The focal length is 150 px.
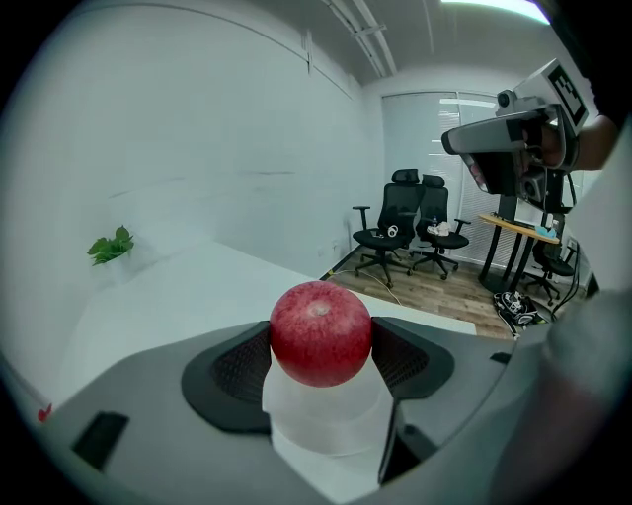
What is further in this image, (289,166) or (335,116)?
(335,116)

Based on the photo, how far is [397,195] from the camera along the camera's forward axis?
1574 millimetres

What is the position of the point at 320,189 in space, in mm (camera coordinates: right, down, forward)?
(21, -540, 1241)

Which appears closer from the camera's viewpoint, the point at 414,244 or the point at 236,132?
the point at 236,132

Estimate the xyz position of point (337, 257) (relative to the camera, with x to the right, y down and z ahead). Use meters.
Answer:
(0.225, 0.073, 1.732)

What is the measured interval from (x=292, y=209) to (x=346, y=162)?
956mm

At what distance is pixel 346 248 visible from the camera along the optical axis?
1871 mm

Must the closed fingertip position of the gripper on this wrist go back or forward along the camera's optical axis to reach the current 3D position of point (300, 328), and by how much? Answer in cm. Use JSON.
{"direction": "back", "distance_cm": 3.7}

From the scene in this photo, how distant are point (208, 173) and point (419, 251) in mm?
2333

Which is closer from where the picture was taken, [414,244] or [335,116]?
[335,116]

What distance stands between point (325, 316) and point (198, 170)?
0.797 meters

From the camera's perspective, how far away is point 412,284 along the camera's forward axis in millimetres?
1385

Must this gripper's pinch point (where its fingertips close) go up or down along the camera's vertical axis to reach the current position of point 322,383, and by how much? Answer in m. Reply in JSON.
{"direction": "down", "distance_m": 0.025}

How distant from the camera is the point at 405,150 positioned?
1.662 meters

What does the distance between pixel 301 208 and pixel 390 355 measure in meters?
1.120

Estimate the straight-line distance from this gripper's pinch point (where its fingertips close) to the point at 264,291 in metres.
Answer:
0.223

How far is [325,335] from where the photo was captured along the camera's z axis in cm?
6.9

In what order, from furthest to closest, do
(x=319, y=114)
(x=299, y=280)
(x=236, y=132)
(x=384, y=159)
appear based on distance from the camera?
(x=384, y=159)
(x=319, y=114)
(x=236, y=132)
(x=299, y=280)

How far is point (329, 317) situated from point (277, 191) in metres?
0.961

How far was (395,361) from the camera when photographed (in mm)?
61

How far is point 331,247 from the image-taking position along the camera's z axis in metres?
1.580

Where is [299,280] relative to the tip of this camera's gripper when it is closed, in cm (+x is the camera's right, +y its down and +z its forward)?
(-4.8, 1.0, 21.2)

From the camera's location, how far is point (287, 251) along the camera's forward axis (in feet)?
3.534

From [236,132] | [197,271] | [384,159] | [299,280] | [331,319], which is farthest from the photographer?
[384,159]

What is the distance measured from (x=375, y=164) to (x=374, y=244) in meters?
1.387

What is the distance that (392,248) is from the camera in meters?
1.286

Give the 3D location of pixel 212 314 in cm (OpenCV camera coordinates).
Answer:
(-19.8, 11.8, 23.5)
